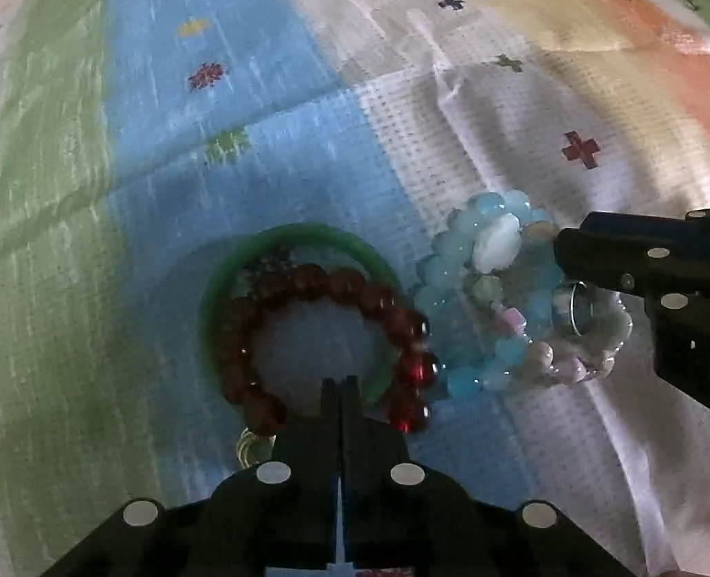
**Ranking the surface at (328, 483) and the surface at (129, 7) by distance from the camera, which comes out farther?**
surface at (129, 7)

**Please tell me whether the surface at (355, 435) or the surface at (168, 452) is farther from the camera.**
surface at (168, 452)

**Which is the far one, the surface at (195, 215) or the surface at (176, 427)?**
surface at (195, 215)

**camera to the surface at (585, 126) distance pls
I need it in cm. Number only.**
16.5

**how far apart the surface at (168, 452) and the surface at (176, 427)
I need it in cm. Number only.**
0.9

